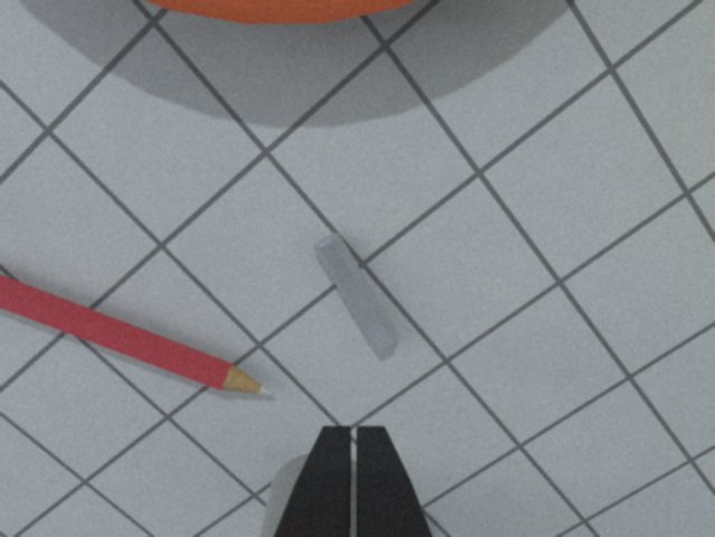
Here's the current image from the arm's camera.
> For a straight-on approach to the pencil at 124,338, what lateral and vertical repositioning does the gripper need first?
Left by 6.6 centimetres, up by 0.5 centimetres.
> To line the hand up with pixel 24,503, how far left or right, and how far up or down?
Left by 11.6 centimetres, down by 6.3 centimetres.
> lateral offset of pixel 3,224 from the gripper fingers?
Left by 9.9 centimetres.
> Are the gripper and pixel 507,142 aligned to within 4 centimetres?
No.
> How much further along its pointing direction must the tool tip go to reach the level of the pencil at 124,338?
4.1 centimetres.
